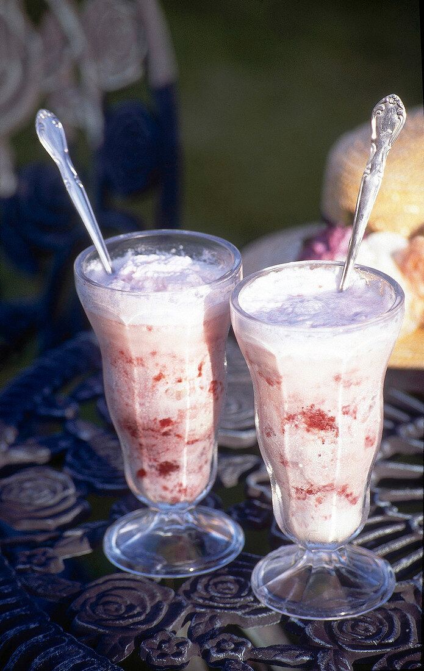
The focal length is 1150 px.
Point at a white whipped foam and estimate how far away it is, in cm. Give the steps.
Position in the image: (313, 297)
Endpoints: (239, 296), (391, 301)
Apparent span = sqrt((391 - 239)^2 + (301 - 296)^2) = 152 px
Physical span ≈ 7.9 cm
Depth = focal length * physical span / apparent span = 1150 * 7.9 / 152 = 59.8 cm
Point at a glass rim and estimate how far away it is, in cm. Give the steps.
Position in the image: (318, 328)
Endpoints: (229, 299), (404, 300)
Apparent span = sqrt((404 - 229)^2 + (300 - 299)^2) = 175 px
Physical span ≈ 8.7 cm
Depth = focal length * physical span / apparent span = 1150 * 8.7 / 175 = 57.2 cm
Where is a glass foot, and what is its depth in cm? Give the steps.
Position in the image: (173, 542)
Endpoints: (103, 545), (243, 538)
Apparent span = sqrt((243 - 103)^2 + (545 - 538)^2) = 140 px
Physical span ≈ 8.1 cm
Depth = focal length * physical span / apparent span = 1150 * 8.1 / 140 = 66.5 cm
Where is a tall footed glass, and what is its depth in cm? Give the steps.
Position in the image: (319, 428)
Endpoints: (314, 261), (324, 618)
Apparent span = sqrt((324 - 314)^2 + (618 - 261)^2) = 357 px
Physical span ≈ 18.4 cm
Depth = focal length * physical span / apparent span = 1150 * 18.4 / 357 = 59.3 cm
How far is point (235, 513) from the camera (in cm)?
68.5
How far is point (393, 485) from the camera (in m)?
0.705
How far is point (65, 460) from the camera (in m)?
0.728
